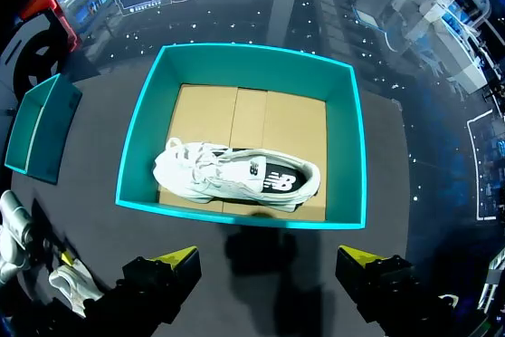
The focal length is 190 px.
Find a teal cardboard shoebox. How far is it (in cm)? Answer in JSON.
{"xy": [247, 68], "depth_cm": 33.7}
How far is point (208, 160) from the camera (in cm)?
28.5
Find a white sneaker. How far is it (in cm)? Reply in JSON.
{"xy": [233, 177], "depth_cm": 27.9}
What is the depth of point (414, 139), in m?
0.466
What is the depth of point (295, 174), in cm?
34.0
